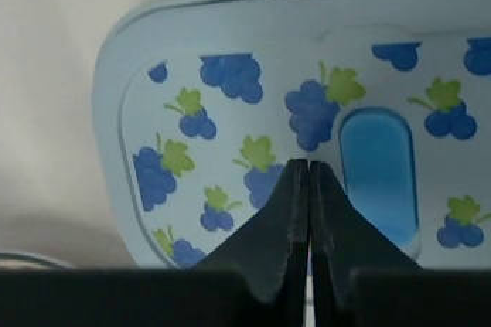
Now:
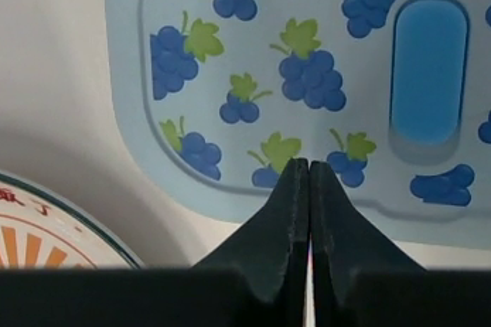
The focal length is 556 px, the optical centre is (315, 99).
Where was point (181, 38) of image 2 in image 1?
[158, 157]
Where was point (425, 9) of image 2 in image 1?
[365, 121]
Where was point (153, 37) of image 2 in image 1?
[135, 157]
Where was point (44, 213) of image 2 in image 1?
hidden
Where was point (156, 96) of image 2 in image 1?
[145, 209]
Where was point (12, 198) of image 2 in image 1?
hidden
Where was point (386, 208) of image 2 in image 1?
hidden
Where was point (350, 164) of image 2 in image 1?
hidden
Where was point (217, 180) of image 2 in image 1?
hidden
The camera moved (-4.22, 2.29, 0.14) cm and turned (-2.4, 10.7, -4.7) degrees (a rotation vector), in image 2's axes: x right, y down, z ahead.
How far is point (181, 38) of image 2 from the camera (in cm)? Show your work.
In image 1: (158, 157)
Lens distortion: small
Without the rotation = (158, 157) rotated by (2.4, -10.7, 4.7) degrees = (35, 119)
Disparity in x = 35 - 181 = -146 px
Pixels from centre = 35 - 315 = -280 px
Depth = (focal length · move right - pixels from centre · move ahead) / disparity = (556 · (-4.22) - (-280) · 0.14) / (-146) = (-2346.32 - (-39.2)) / (-146) = -2307.12 / (-146) = 15.8 cm
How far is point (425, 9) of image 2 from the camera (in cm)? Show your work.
In image 1: (365, 121)
Lens distortion: small
Without the rotation = (365, 121) rotated by (2.4, -10.7, 4.7) degrees = (260, 97)
Disparity in x = 260 - 425 = -165 px
Pixels from centre = 260 - 315 = -55 px
Depth = (focal length · move right - pixels from centre · move ahead) / disparity = (556 · (-4.22) - (-55) · 0.14) / (-165) = (-2346.32 - (-7.7)) / (-165) = -2338.62 / (-165) = 14.2 cm
